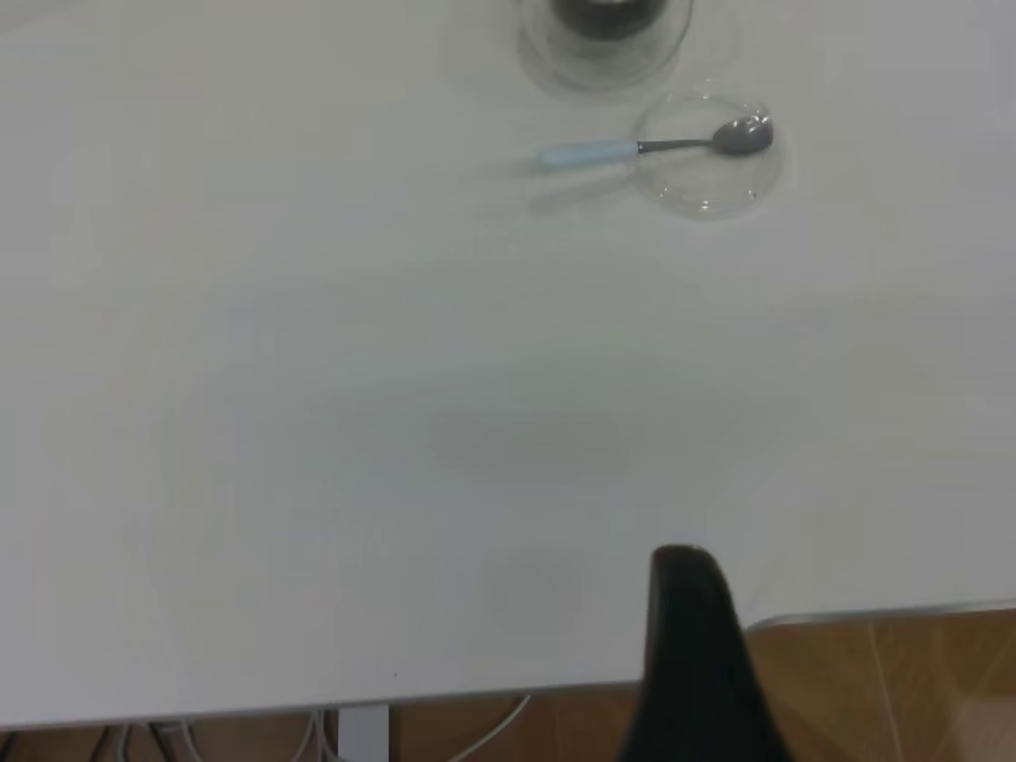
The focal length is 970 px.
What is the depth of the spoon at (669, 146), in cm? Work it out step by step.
Real size ≈ 13.4 cm
Opposite edges: (546, 166), (772, 131)
Apparent size = √((772 - 546)² + (166 - 131)²) = 229 px
Depth = focal length · real size / apparent size = 970 · 13.4 / 229 = 56.8 cm
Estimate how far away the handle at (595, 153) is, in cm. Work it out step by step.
Real size ≈ 5.8 cm
Opposite edges: (538, 159), (636, 150)
Apparent size = √((636 - 538)² + (159 - 150)²) = 98 px
Depth = focal length · real size / apparent size = 970 · 5.8 / 98 = 57.4 cm
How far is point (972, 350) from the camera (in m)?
0.52
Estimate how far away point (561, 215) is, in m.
0.56
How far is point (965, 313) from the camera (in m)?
0.53
